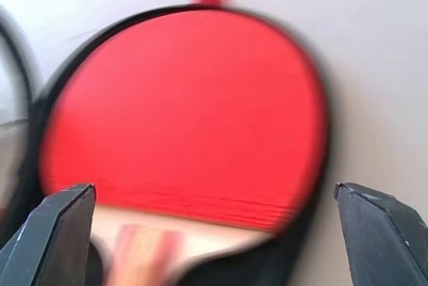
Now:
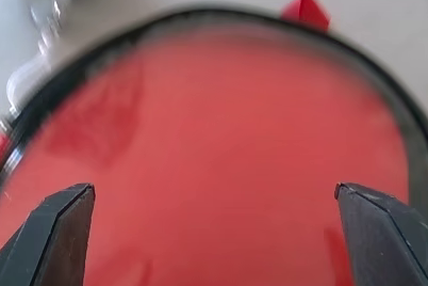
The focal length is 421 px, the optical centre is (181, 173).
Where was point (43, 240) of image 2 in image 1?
on the gripper
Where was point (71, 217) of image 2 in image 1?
on the gripper
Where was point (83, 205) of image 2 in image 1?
on the gripper
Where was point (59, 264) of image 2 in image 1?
on the gripper
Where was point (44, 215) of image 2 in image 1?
on the gripper
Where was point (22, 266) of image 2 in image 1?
on the gripper
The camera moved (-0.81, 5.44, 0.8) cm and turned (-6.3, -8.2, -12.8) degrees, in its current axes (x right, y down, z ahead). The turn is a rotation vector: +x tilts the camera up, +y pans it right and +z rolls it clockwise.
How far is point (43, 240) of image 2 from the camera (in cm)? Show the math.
Match in image 1: it moves with the camera, so can't triangulate
Depth by eye ≈ 8.8 cm
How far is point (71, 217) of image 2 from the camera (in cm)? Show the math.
Match in image 1: it moves with the camera, so can't triangulate
Depth by eye ≈ 10.1 cm
